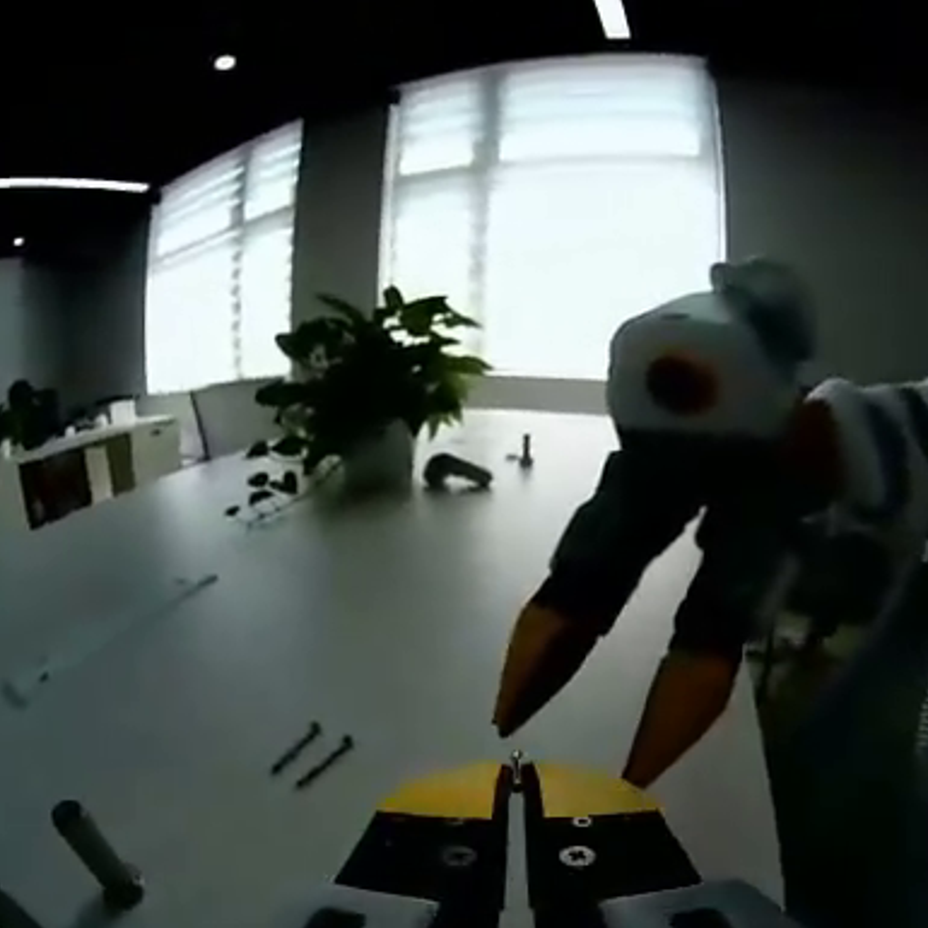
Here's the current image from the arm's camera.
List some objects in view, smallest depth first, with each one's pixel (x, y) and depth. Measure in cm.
1. green potted plant: [360, 389], 80.8 cm
2. white cabinet: [155, 449], 257.3 cm

